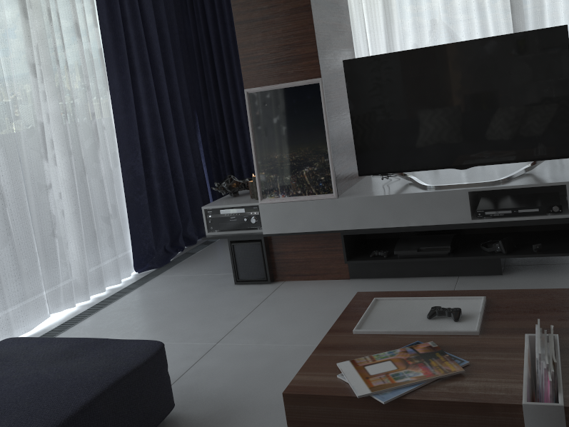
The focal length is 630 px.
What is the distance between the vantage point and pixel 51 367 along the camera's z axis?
7.69 ft

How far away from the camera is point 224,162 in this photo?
548 centimetres

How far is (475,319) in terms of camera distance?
209cm

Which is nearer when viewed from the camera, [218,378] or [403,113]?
[218,378]

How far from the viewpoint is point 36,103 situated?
3755 mm

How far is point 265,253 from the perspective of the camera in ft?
12.8

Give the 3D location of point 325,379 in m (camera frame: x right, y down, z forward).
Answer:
(0.12, 0.47, 1.86)

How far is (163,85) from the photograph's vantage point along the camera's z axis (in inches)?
196

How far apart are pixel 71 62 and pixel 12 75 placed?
56 cm

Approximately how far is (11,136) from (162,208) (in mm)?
1574

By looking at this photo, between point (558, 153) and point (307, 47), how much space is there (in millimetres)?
1497

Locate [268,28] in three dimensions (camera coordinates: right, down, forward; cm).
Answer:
(-10, -109, 362)

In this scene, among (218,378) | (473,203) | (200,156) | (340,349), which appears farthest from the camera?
(200,156)

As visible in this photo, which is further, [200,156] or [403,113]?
[200,156]

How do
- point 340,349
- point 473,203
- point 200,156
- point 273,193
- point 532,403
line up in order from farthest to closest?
point 200,156 > point 273,193 > point 473,203 > point 340,349 > point 532,403

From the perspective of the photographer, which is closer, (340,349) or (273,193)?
(340,349)

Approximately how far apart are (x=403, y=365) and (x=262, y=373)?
1054 mm

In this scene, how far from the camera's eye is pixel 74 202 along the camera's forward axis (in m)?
4.07

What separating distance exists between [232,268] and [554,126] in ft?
6.78

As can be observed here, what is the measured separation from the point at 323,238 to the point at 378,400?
2116 mm

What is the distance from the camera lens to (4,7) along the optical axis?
3.66m

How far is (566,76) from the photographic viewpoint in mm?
3231

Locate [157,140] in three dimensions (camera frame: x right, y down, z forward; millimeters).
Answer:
(-993, -572, 4915)
